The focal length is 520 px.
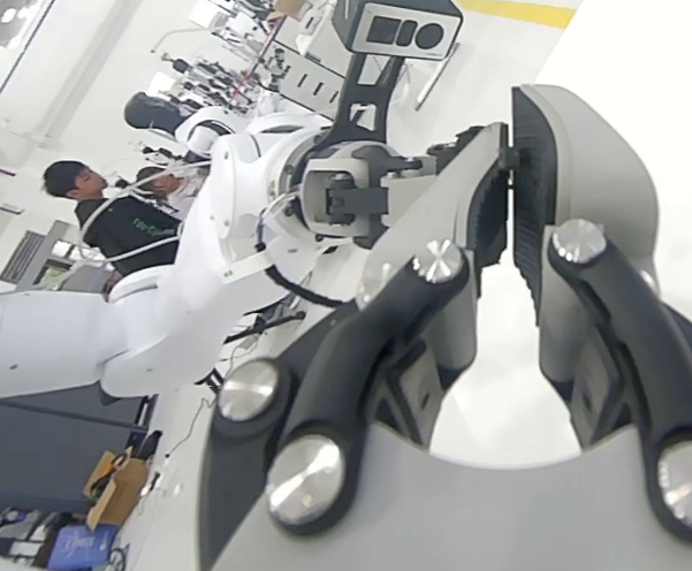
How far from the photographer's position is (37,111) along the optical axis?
6.890m

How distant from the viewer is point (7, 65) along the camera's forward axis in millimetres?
6622

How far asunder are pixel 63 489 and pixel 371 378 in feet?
16.885

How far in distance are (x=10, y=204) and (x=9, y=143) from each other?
710mm

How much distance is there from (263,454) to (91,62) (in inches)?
296.85

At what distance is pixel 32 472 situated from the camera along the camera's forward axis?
4.828 metres

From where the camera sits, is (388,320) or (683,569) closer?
(683,569)

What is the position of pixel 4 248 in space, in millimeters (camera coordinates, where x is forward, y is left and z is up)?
(7377, 3661, 632)

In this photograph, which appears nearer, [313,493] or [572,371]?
[313,493]

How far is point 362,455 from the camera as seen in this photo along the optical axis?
74mm

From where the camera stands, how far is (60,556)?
4.613m

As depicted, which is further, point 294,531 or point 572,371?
point 572,371

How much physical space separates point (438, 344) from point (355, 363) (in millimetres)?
17

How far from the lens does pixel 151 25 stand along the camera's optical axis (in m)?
6.295

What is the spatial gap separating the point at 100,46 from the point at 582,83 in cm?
707.6

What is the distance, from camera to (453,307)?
89 mm

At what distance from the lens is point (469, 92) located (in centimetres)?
242.5

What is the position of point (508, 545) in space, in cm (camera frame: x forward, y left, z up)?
(6.3, -1.8, -2.7)

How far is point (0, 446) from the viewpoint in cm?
489.3

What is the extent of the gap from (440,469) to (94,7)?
24.574 feet

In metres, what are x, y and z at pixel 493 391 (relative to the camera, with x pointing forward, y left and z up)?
(0.584, -0.159, -0.111)
